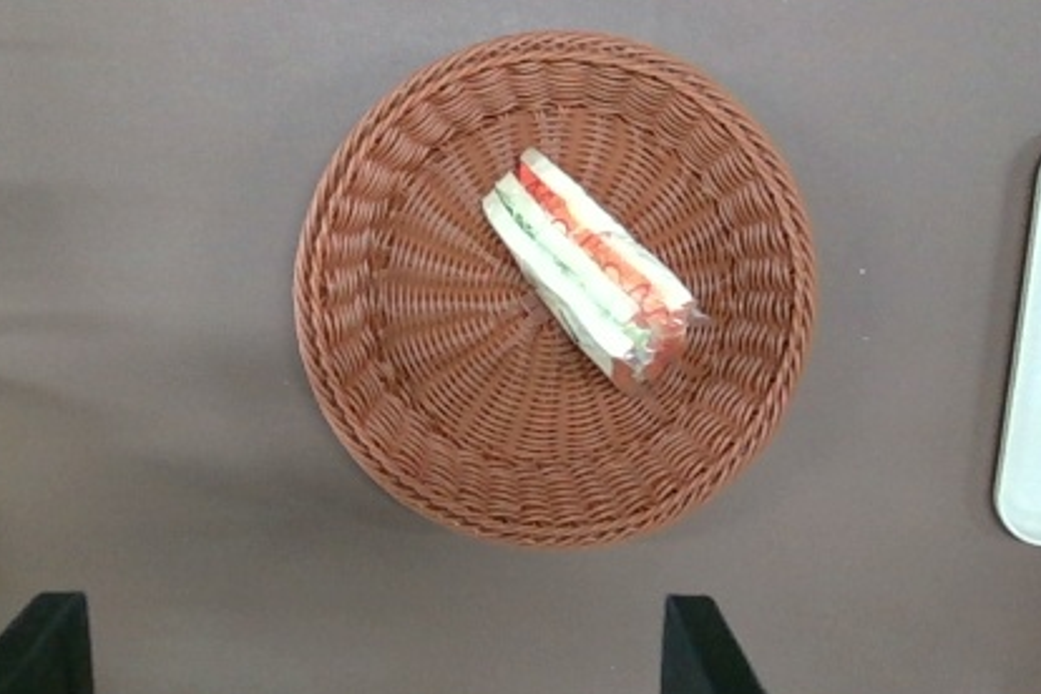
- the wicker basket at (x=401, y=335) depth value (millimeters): 594
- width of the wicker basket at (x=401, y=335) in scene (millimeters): 293
